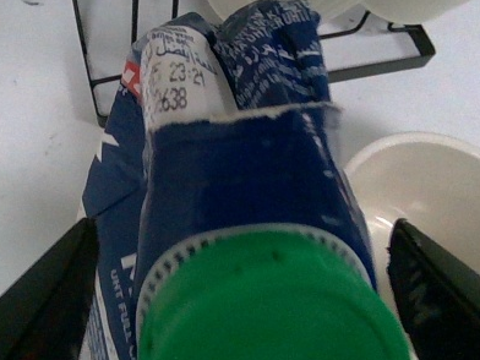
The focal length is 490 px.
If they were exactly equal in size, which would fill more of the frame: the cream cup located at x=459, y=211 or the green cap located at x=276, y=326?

the green cap

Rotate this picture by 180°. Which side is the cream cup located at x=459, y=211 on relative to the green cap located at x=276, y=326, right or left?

left

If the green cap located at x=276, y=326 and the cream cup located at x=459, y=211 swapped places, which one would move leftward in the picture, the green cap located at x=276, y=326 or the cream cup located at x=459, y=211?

the cream cup

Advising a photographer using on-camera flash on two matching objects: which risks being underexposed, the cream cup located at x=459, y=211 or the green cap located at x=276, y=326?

the cream cup

